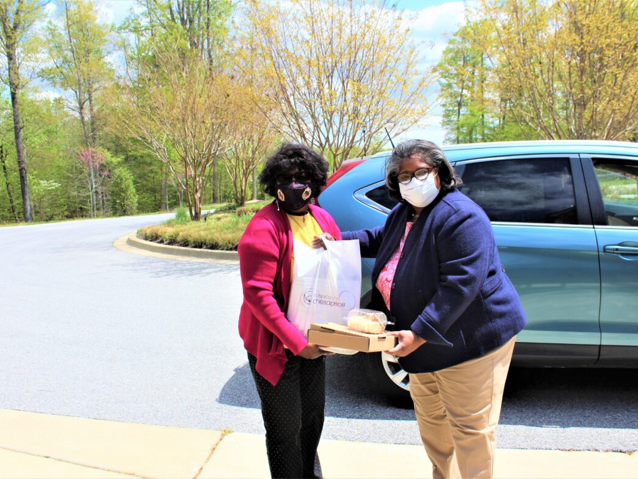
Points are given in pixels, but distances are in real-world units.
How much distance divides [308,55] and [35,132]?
90.0ft

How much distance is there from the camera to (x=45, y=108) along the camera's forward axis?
3212 cm

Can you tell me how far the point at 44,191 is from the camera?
3712cm

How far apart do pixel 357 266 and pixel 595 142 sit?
2308 mm

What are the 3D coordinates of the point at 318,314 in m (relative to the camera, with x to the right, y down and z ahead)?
(0.00, 0.30, 1.95)

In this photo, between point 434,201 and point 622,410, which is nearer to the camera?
point 434,201

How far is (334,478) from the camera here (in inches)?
100

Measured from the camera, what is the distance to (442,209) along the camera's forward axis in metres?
1.91

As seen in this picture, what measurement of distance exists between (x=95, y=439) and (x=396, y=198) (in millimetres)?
2376

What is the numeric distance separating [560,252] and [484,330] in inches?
56.2

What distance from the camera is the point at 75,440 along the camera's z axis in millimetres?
3024

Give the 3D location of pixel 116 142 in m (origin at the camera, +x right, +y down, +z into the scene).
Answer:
(-16.90, -8.06, 40.89)

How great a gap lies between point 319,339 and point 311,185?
71cm

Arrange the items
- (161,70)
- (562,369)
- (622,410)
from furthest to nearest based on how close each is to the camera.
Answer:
(161,70) > (562,369) > (622,410)

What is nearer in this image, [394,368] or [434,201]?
[434,201]

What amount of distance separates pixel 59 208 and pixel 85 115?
891 centimetres

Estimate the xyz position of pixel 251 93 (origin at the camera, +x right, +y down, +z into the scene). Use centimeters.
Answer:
(-159, -344, 1147)

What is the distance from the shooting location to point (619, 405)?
11.0 feet

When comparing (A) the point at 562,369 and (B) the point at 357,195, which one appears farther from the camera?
(A) the point at 562,369

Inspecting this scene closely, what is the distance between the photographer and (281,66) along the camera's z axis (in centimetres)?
1091

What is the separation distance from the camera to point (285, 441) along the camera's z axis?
2.19 meters

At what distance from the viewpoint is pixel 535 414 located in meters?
3.25

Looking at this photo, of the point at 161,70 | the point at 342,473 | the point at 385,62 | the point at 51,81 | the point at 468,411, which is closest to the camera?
the point at 468,411
